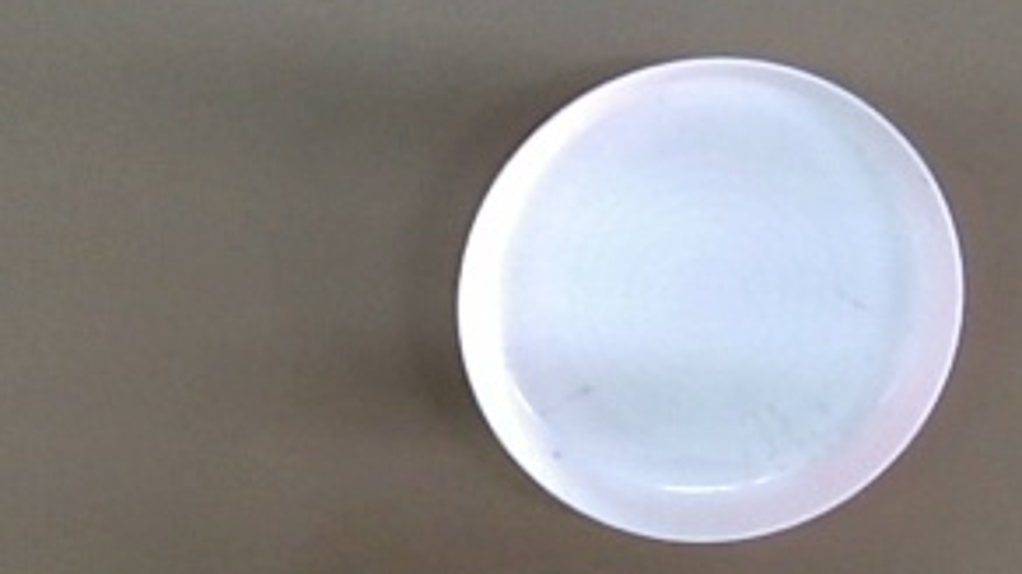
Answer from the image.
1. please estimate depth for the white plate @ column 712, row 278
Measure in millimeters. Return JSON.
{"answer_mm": 511}
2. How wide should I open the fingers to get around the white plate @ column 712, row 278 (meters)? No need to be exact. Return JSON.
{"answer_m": 0.18}
